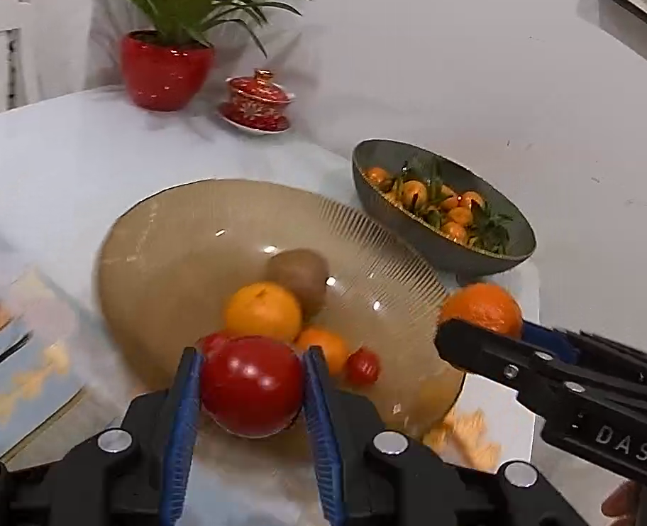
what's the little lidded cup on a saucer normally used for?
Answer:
drinking tea
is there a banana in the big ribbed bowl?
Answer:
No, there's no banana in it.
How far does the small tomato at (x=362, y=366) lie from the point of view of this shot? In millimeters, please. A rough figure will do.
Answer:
~319 millimetres
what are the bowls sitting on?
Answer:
a white tabletop
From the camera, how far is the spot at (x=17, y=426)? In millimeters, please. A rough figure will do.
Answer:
~197 millimetres
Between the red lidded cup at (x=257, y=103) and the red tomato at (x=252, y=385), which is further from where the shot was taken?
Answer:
the red lidded cup
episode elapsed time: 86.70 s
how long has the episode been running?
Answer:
86.70 s
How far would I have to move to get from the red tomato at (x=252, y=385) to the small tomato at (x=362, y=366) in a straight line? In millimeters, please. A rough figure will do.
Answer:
~221 millimetres
